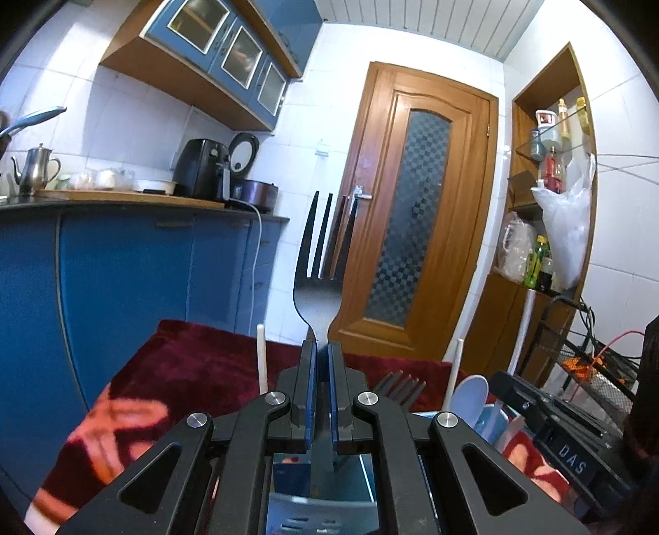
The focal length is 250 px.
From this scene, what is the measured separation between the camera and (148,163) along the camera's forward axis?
87.2cm

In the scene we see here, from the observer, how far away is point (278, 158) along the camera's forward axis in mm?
1394

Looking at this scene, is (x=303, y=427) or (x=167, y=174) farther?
(x=167, y=174)

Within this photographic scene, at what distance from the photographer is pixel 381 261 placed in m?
1.381

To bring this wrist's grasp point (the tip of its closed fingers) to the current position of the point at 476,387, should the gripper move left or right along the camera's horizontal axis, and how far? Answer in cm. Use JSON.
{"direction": "right", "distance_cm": 10.7}

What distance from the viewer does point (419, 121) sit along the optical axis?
1178mm

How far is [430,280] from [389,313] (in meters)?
0.303

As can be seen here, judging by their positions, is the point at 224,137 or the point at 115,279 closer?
the point at 115,279

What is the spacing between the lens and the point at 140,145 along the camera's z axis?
0.784m

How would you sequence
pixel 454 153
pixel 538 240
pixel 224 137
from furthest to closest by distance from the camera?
pixel 224 137
pixel 454 153
pixel 538 240

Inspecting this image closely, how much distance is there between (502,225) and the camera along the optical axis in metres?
1.069

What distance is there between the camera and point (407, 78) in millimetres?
1123

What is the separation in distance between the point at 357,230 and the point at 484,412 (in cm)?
126.4

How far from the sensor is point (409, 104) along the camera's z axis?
1.161 meters

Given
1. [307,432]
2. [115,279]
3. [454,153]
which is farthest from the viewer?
[454,153]

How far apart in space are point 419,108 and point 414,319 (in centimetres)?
125.4

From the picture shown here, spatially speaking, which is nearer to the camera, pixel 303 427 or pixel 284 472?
pixel 303 427

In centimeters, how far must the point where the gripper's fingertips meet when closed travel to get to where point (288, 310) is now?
145.2

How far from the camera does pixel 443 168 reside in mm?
1216

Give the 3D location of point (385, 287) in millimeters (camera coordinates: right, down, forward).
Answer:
(344, 34, 1406)

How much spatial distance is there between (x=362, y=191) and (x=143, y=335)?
121.8cm

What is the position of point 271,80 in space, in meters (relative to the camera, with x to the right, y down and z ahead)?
(-0.295, -1.133, 1.077)

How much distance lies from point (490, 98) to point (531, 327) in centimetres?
140.7

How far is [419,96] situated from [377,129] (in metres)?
0.373

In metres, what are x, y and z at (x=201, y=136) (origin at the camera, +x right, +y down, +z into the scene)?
(-0.682, -0.813, 1.128)

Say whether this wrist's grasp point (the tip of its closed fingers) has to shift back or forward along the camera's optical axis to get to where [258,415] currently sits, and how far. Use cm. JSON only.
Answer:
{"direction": "back", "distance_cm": 6.2}

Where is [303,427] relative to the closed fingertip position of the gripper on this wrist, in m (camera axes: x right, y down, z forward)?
(-0.006, 0.010, -0.061)
